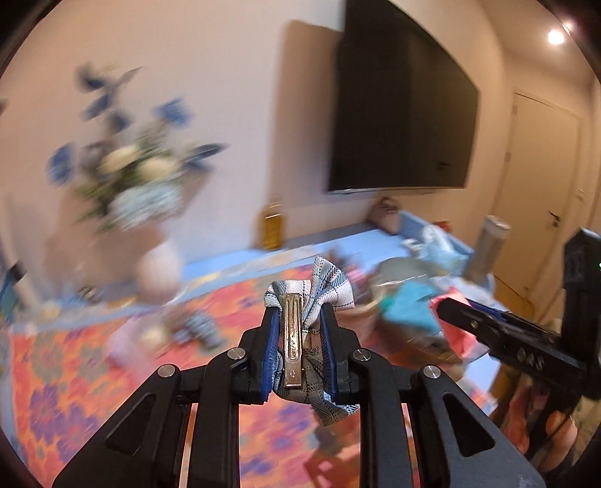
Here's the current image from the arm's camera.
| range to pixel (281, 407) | 24cm |
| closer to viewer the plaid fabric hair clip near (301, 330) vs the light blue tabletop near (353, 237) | the plaid fabric hair clip |
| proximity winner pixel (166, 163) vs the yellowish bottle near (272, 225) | pixel (166, 163) |
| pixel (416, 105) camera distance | 51cm |
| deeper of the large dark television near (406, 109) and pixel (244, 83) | the large dark television near (406, 109) |
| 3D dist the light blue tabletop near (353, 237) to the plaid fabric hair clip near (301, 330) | 58cm |
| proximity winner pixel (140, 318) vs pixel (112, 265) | pixel (140, 318) |
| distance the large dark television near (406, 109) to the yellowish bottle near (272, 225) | 48cm |
